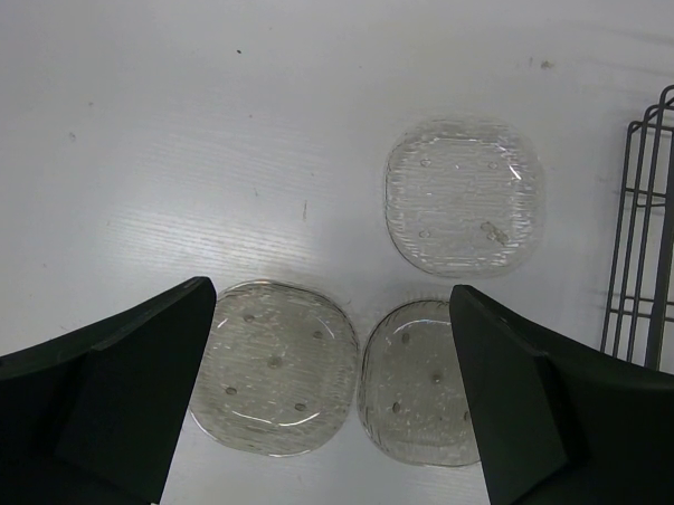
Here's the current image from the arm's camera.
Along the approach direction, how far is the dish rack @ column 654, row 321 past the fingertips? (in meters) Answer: About 0.066 meters, forward only.
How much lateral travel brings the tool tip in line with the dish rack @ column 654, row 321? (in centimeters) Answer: For the dish rack @ column 654, row 321: 21.5 centimeters right.
